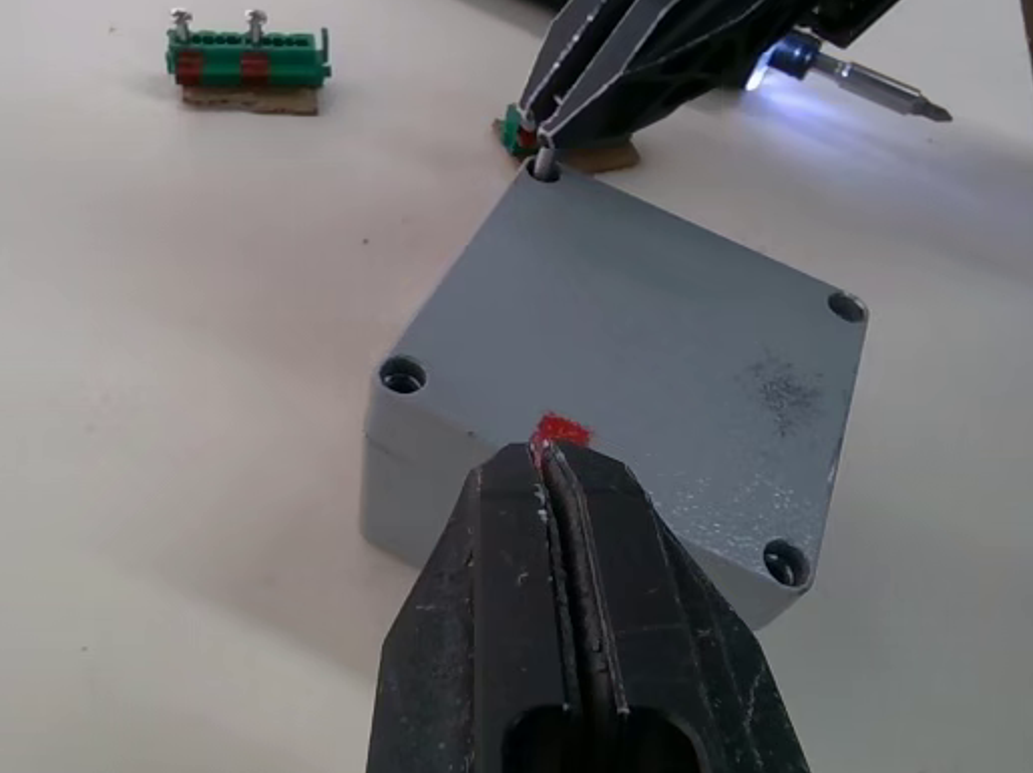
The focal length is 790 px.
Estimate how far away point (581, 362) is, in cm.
13.6
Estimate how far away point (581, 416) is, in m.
0.129
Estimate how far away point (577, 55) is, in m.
0.157
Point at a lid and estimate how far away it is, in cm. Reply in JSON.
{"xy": [666, 358], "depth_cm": 14.1}
